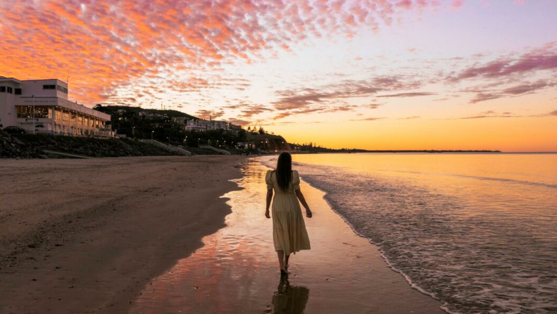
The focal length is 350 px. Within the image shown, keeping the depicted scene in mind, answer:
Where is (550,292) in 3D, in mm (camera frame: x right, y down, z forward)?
(4766, 2380, 6070)

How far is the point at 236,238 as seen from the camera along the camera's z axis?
9598 mm

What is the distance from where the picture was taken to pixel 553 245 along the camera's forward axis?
30.9 ft

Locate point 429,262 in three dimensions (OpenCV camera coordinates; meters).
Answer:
(3.41, 2.36, 7.89)

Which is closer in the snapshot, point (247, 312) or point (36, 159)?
point (247, 312)

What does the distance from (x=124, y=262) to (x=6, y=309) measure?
231cm

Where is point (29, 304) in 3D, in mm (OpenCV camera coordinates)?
(-3320, 1963, 4907)

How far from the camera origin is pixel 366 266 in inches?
293

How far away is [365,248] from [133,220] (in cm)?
694

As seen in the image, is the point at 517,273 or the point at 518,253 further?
the point at 518,253

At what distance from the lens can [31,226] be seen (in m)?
9.23

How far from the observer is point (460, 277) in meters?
6.90

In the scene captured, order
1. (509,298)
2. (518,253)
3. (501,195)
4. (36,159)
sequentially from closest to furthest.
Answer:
1. (509,298)
2. (518,253)
3. (501,195)
4. (36,159)

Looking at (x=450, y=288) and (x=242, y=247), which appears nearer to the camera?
(x=450, y=288)

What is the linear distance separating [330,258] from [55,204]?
386 inches

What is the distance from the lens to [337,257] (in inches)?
316

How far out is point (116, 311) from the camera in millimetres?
4873

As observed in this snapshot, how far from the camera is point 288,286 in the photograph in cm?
608

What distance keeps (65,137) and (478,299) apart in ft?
249

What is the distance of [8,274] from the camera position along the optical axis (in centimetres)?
600

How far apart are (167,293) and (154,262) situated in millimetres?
1760

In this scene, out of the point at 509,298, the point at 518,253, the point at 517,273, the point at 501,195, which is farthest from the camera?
the point at 501,195

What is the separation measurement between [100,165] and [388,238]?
3276 centimetres
